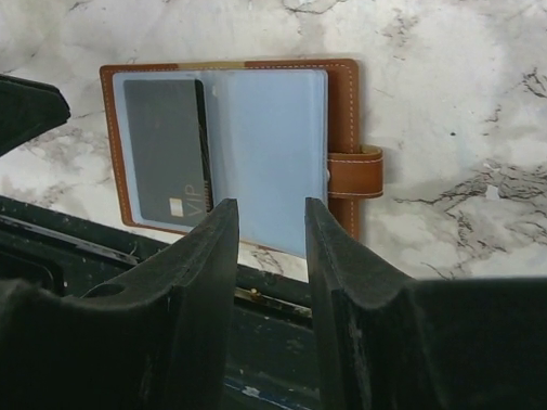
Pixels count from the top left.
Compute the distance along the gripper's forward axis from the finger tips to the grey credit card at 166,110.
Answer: Roughly 9.0 centimeters
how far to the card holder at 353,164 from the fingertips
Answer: Roughly 5.9 centimeters
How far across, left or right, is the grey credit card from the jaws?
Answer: 6.1 centimeters left
